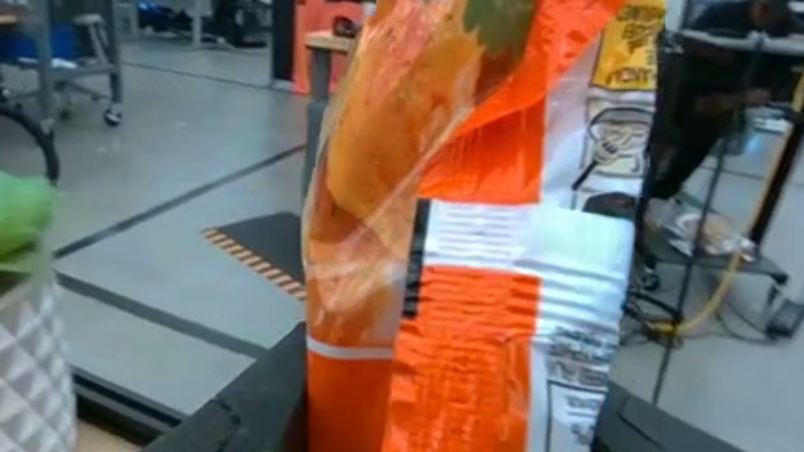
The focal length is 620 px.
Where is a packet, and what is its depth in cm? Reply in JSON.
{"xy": [468, 228], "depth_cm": 6.8}
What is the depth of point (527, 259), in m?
0.067
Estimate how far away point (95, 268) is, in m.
2.224
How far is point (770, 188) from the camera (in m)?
2.669
